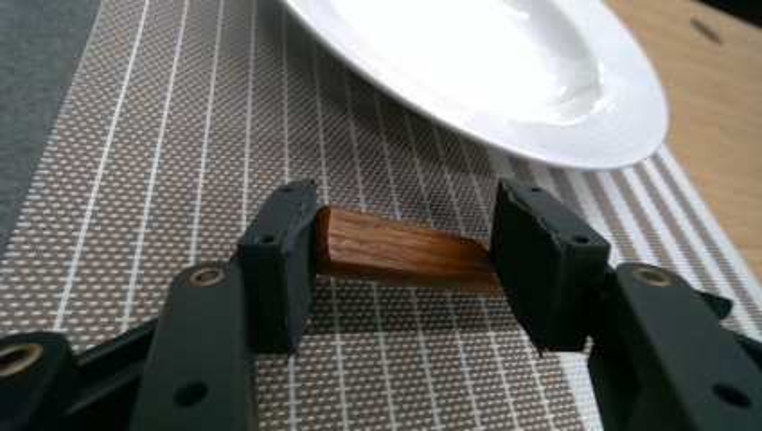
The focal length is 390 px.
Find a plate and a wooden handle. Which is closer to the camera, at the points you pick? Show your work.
Plate: pixel (527, 72), depth ≈ 21.2 cm
Wooden handle: pixel (371, 246), depth ≈ 9.3 cm
Comparison: 9.3 < 21.2
Closer to the camera: wooden handle
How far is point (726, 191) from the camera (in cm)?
24.5
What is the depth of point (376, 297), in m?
0.117
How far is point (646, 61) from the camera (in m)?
0.207
